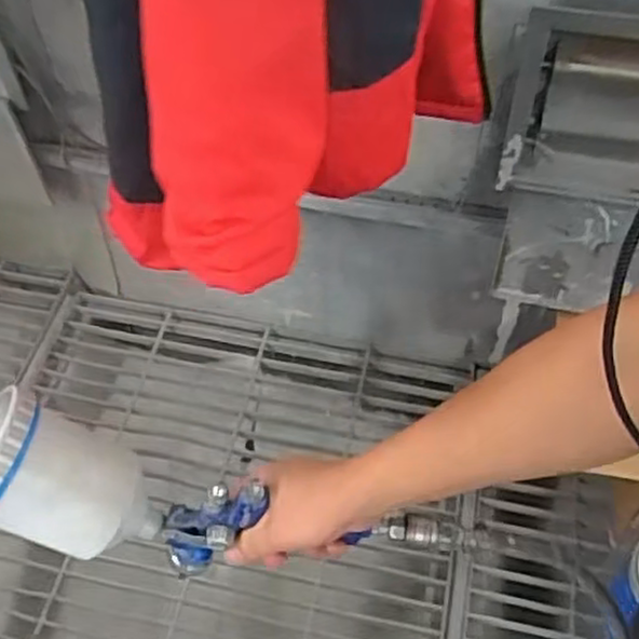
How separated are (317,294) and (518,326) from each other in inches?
16.20

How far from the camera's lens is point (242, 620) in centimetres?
141.2

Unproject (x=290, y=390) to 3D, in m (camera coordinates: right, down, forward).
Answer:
(-0.062, 0.150, 1.697)

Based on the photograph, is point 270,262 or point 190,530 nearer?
point 270,262

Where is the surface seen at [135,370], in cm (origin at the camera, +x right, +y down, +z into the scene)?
(-40.8, 11.2, 174.4)

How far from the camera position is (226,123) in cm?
42.0

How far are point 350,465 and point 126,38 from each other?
0.403 metres

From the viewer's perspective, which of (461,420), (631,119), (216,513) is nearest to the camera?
(461,420)

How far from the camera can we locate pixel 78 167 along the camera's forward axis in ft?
4.742

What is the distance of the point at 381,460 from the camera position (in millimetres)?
544

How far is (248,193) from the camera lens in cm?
43.7

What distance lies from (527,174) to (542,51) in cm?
22.1

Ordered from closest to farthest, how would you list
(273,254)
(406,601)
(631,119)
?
(273,254) → (631,119) → (406,601)

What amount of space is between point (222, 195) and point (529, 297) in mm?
1043

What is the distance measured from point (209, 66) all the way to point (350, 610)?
121.9 cm

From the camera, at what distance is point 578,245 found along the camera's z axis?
127.7 cm

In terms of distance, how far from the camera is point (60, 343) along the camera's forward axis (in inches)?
69.26

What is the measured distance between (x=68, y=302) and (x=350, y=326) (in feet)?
2.162

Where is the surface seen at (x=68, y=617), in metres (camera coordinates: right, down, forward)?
(-0.439, 0.520, 1.400)

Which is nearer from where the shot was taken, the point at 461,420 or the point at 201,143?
the point at 201,143

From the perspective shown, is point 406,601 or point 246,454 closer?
point 406,601

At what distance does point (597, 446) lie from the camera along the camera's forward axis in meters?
0.468

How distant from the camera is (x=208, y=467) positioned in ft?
5.239
